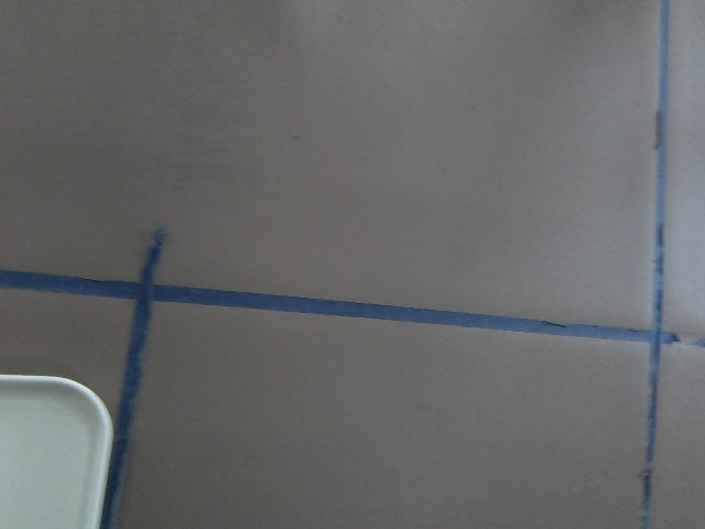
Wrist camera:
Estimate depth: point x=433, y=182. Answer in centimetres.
37.2 cm
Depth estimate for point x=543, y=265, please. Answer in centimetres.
39.8 cm
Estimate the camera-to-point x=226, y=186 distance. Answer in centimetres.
32.4 cm
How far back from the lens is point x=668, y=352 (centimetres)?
43.3 cm
